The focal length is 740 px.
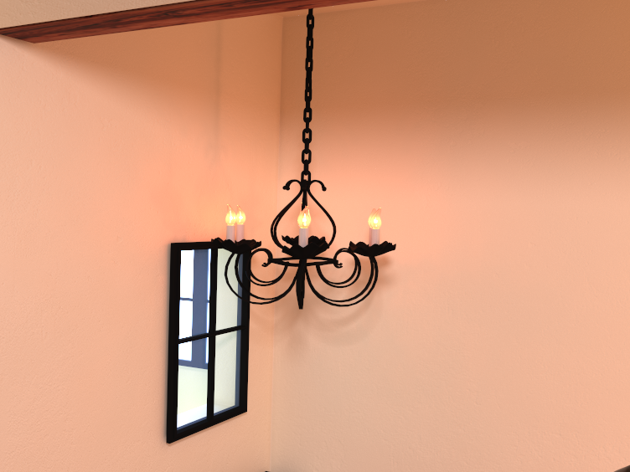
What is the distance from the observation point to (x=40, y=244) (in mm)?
1856

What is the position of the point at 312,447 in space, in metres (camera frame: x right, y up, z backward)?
(-0.01, -0.82, -2.87)

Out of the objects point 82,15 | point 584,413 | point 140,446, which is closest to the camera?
point 82,15

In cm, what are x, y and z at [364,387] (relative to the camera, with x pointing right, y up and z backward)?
(18, -56, -275)

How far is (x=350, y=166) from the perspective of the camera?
2749 mm

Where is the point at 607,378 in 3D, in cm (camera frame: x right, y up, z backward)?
(92, -45, -236)

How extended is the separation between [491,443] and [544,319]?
47 centimetres

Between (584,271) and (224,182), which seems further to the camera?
(224,182)

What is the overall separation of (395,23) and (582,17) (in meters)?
0.64

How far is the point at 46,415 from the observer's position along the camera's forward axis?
1910 mm

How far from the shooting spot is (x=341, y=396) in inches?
110

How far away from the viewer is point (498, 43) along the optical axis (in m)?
2.50

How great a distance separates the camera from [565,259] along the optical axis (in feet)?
7.88

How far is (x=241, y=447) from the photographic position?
277cm

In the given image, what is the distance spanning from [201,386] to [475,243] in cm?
105

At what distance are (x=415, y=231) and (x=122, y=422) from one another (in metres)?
1.18

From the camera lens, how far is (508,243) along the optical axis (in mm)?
2486

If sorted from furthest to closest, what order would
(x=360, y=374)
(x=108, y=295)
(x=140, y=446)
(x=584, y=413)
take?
(x=360, y=374)
(x=584, y=413)
(x=140, y=446)
(x=108, y=295)

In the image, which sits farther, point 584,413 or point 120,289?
point 584,413

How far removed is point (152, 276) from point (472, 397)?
1165 mm

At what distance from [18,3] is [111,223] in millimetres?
686

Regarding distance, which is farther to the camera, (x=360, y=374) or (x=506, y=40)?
(x=360, y=374)

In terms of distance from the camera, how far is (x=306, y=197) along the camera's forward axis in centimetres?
232
